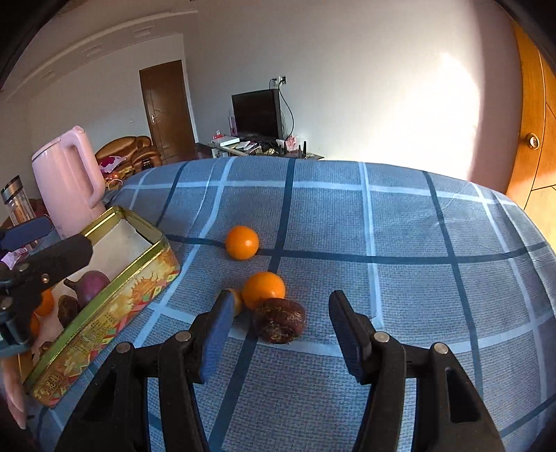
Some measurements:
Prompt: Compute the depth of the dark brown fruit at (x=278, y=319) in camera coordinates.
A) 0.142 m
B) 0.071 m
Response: A)

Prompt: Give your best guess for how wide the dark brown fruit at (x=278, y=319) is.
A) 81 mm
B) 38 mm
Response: B)

